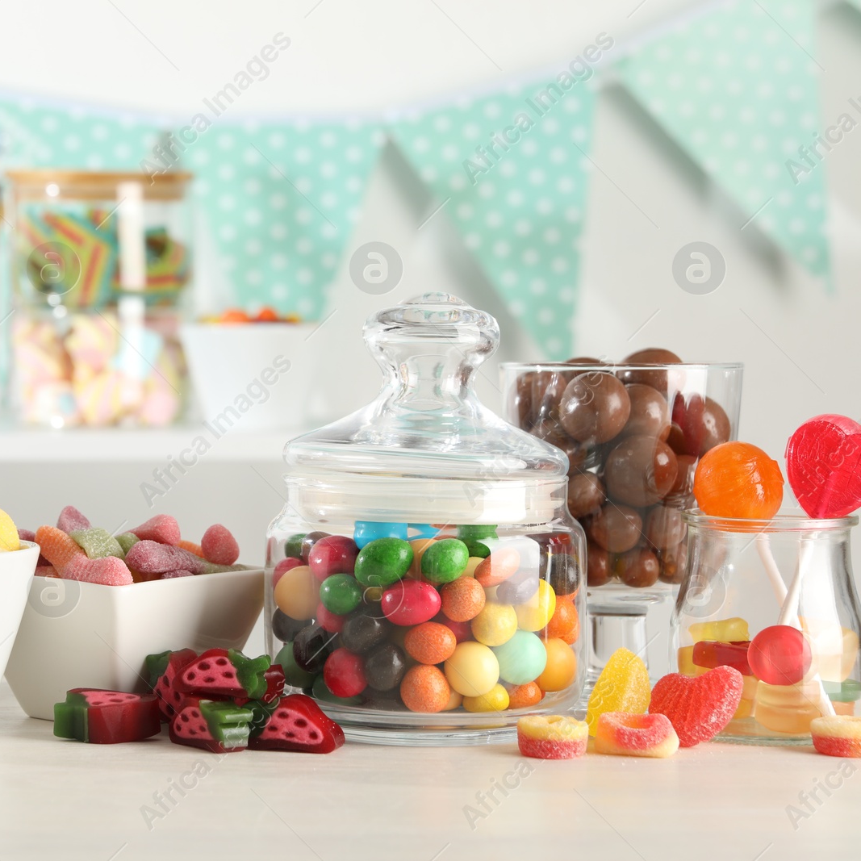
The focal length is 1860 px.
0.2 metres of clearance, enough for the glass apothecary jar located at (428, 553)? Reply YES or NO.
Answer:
YES
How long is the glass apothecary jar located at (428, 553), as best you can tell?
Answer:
It's 0.169 metres long.
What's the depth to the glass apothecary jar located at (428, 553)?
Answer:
The glass apothecary jar located at (428, 553) sits about 0.689 metres away.
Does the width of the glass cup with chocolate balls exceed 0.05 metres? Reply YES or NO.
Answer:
YES
